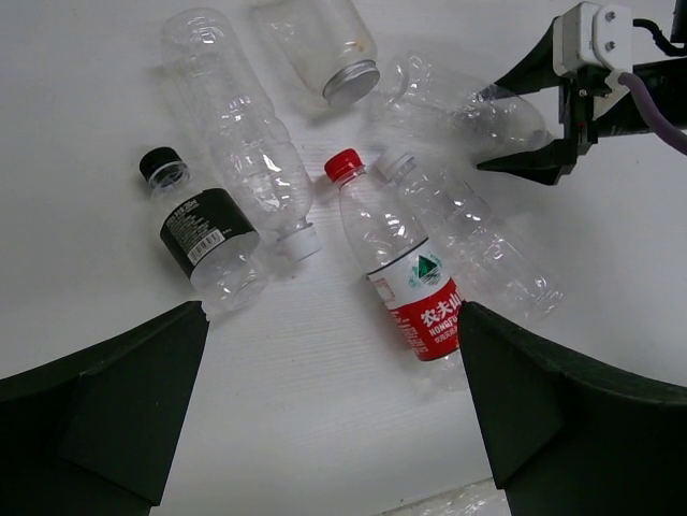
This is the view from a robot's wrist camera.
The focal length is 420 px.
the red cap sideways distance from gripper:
right: 0.3 in
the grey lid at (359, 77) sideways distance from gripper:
right: 0.7 in
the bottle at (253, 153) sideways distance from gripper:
left: 2.6 in
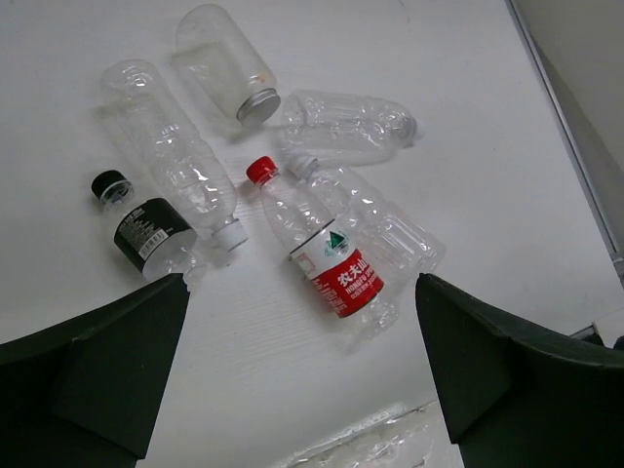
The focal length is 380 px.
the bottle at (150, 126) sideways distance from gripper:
left: 6.3 in
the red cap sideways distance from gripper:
left: 1.9 in
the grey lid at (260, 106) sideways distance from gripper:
left: 2.1 in
